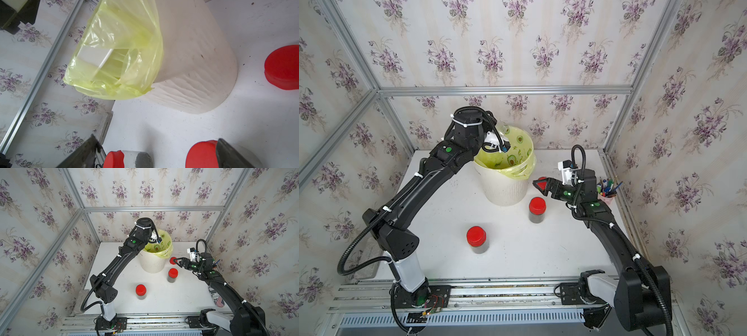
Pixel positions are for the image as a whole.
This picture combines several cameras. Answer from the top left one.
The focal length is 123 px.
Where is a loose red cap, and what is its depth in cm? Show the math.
Position in the image: (294, 67)
Edges: (292, 45), (297, 89)
Span in pixels = sqrt((297 - 292)^2 + (89 - 45)^2) = 44 px
Physical span ≈ 7.1 cm
Depth = focal length * physical span / span in pixels = 123 * 7.1 / 44 = 19.8 cm
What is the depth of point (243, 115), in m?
0.25
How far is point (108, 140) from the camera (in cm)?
65.8
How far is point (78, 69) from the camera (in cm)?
13.8
